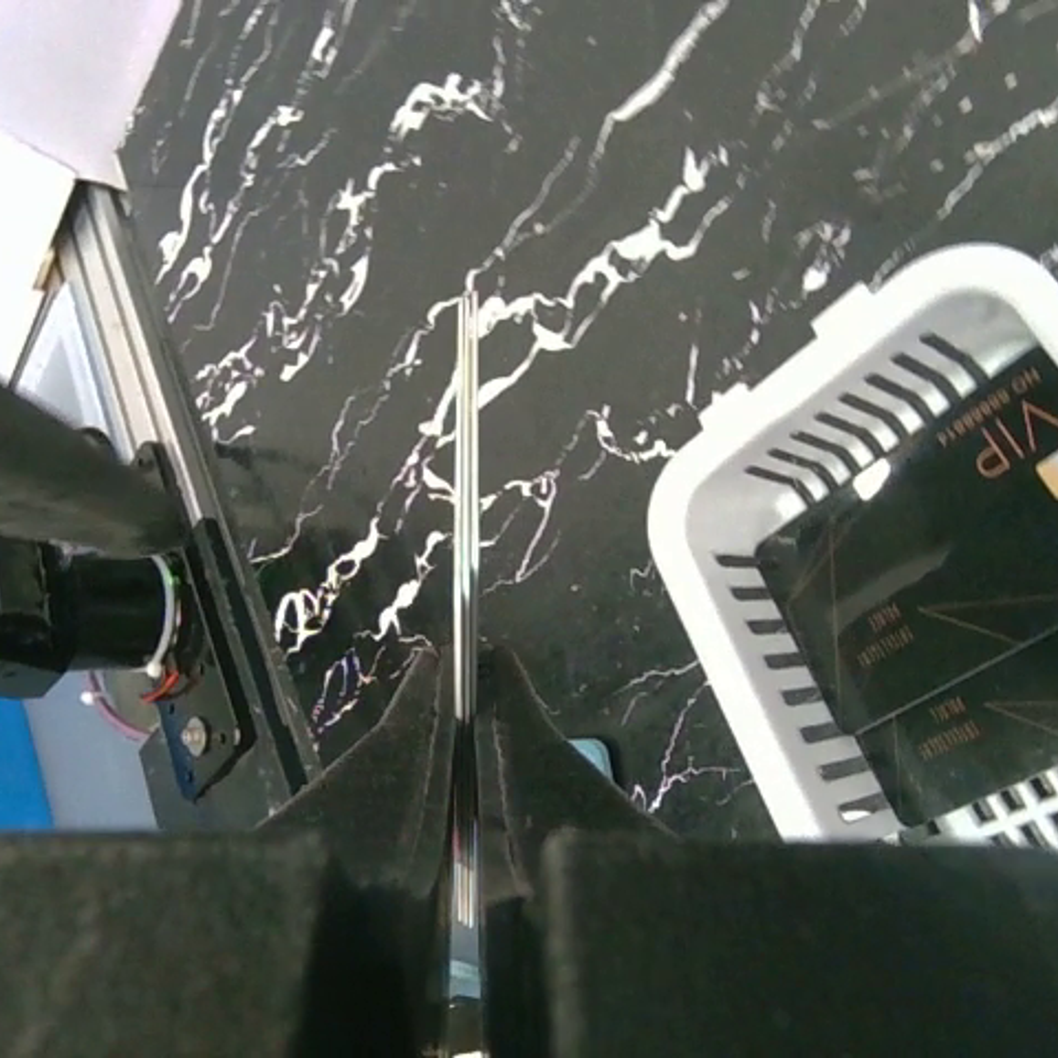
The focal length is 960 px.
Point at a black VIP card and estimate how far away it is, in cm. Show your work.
Position in the image: (935, 571)
Edge pixels: (901, 449), (1023, 646)
Span in the image = sqrt((1023 - 901)^2 + (646 - 449)^2) = 232 px
True span ≈ 5.2 cm
Depth = focal length * true span / span in the image = 960 * 5.2 / 232 = 21.5 cm
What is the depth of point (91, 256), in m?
0.646
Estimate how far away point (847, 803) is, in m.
0.222
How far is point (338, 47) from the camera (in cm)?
43.9
